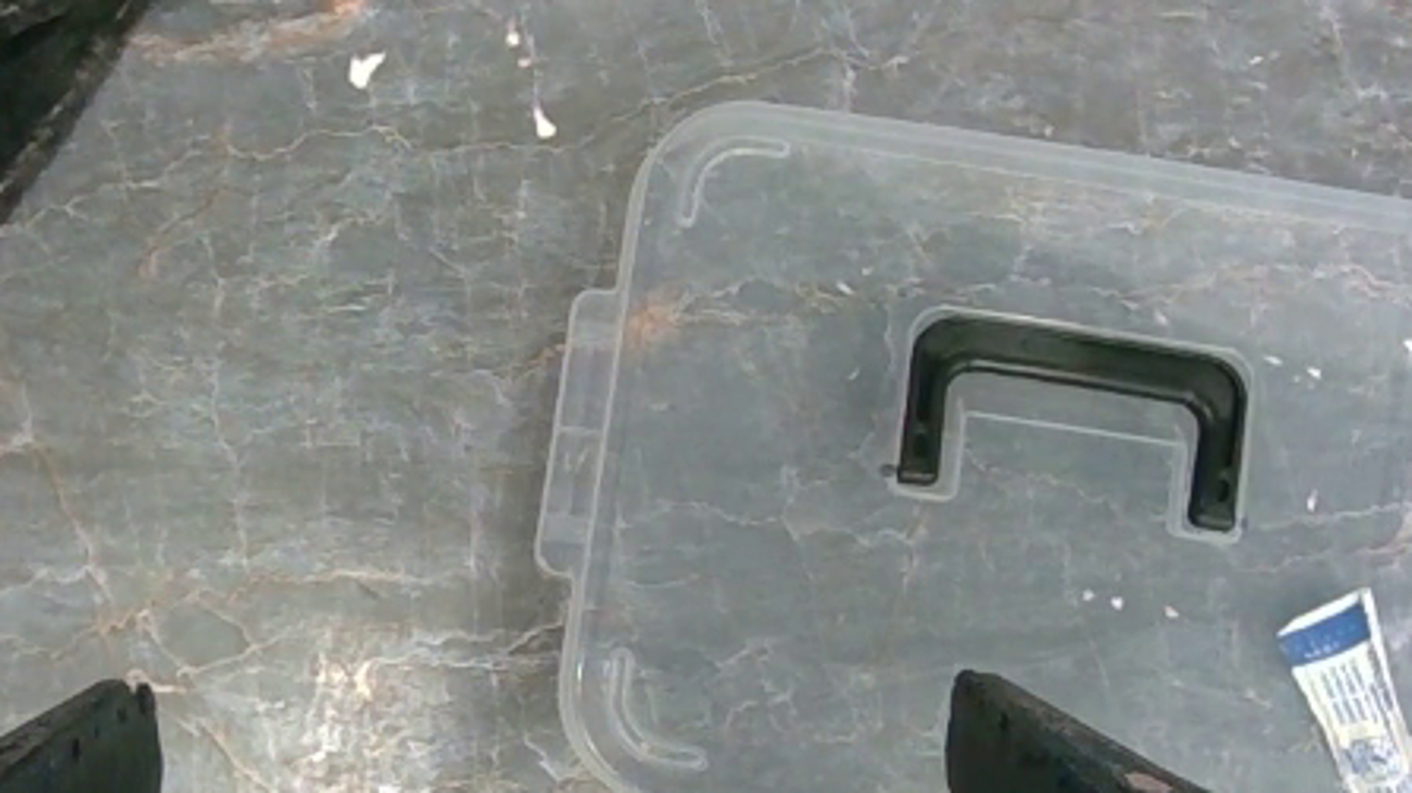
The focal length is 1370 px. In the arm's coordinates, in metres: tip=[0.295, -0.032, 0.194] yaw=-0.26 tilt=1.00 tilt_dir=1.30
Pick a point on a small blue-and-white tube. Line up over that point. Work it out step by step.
Small blue-and-white tube: at (1366, 731)
Spot straight below the gripper: (550, 710)
Error right in the image ≈ 0.193 m
Error up in the image ≈ -0.008 m
Image right, in the arm's axes = (cos(yaw), sin(yaw)) = (cos(-0.26), sin(-0.26)) = (0.966, -0.257)
Image up, in the arm's axes = (-sin(yaw), cos(yaw)) = (0.257, 0.966)
Move = error right * image right + error up * image up = 0.193 * (0.966, -0.257) + (-0.008) * (0.257, 0.966) = (0.184, -0.057) m
Goal = tip + move = (0.295, -0.032) + (0.184, -0.057) = (0.479, -0.089) m
Length of the move = sqrt(0.184^2 + (-0.057)^2) = 0.193 m
Lined up to begin with (within 0.02 m)? 0.193 >= 0.02, so no
